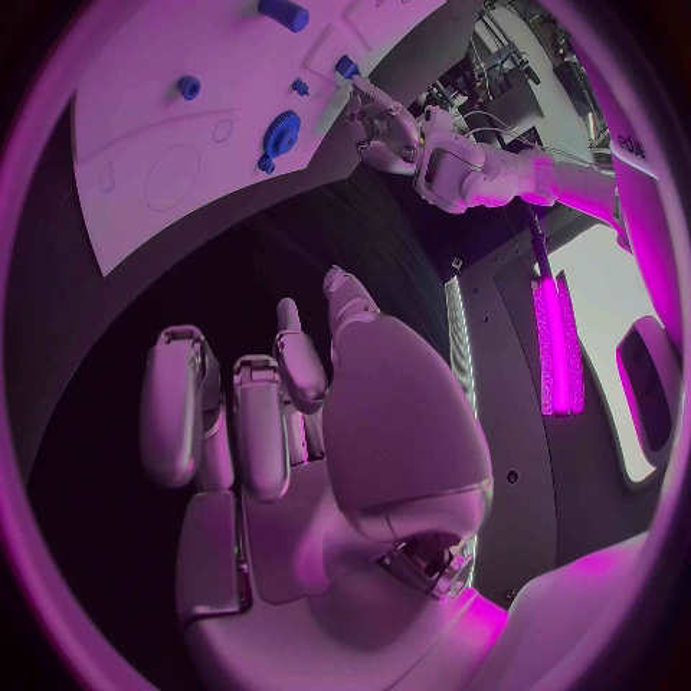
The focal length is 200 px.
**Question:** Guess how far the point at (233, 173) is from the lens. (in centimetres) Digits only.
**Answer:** 19.8

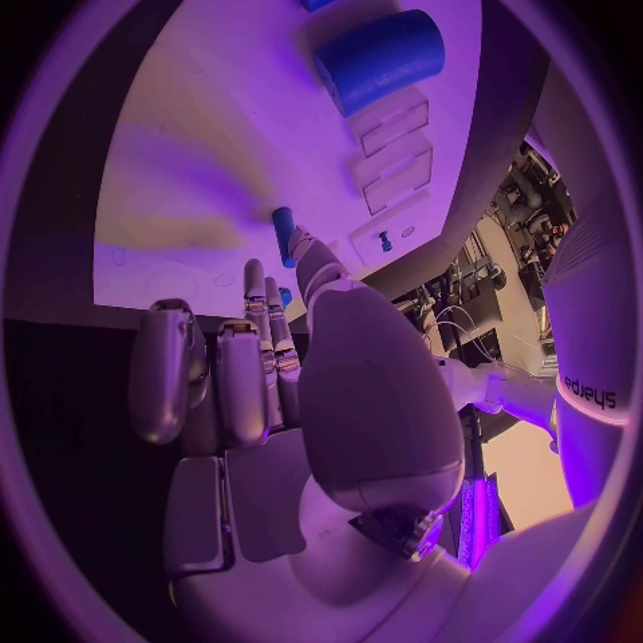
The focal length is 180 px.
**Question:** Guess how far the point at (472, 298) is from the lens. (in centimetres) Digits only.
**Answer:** 116.8

